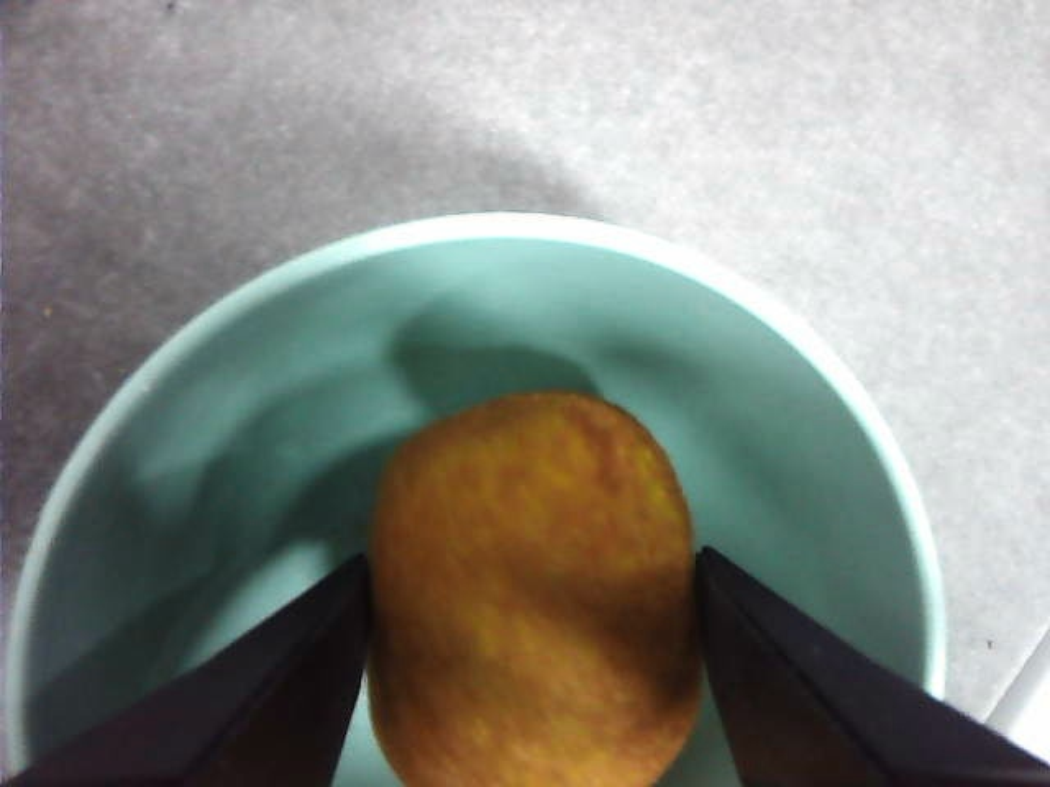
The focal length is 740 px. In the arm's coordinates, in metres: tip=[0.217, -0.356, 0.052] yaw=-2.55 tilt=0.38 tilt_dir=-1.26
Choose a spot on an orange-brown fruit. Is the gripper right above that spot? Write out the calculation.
Orange-brown fruit: at (534, 574)
Where the gripper would land: (543, 573)
Gap right in the image ≈ -0.004 m
Gap up in the image ≈ 0.006 m
Image right, in the arm's axes = (cos(yaw), sin(yaw)) = (cos(-2.55), sin(-2.55)) = (-0.830, -0.558)
Image up, in the arm's axes = (-sin(yaw), cos(yaw)) = (0.558, -0.830)
Move = gap right × image right + gap up × image up = -0.004 × (-0.830, -0.558) + 0.006 × (0.558, -0.830) = (0.007, -0.003) m
New position = tip + move = (0.217, -0.356) + (0.007, -0.003) = (0.224, -0.359) m
Distance to move = √(0.007² + (-0.003)²) = 0.008 m
Lined up (within 0.02 m)? 0.008 < 0.02, so yes
